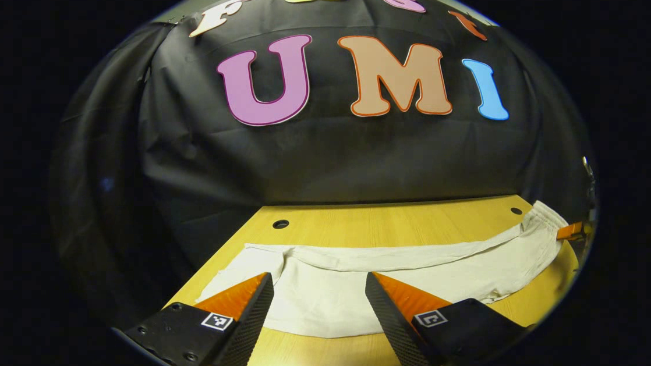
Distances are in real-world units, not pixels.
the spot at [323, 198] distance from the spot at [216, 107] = 0.50 metres.
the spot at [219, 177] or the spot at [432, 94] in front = The spot at [432, 94].
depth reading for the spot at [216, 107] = 0.48 metres.
